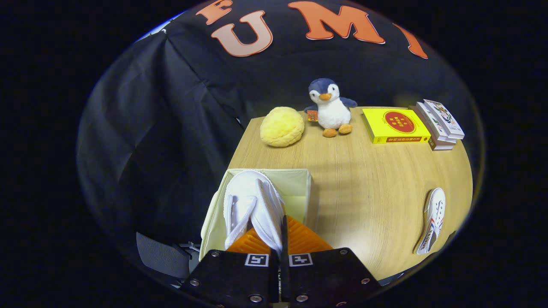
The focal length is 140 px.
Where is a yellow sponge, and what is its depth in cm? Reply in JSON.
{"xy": [283, 126], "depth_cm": 44.0}
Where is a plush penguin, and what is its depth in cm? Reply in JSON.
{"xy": [330, 107], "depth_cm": 40.9}
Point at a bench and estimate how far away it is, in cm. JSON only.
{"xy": [368, 188], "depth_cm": 32.3}
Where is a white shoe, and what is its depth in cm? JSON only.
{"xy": [253, 205], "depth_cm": 12.1}
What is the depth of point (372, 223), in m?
0.261
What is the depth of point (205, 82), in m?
0.653
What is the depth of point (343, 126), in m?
0.436
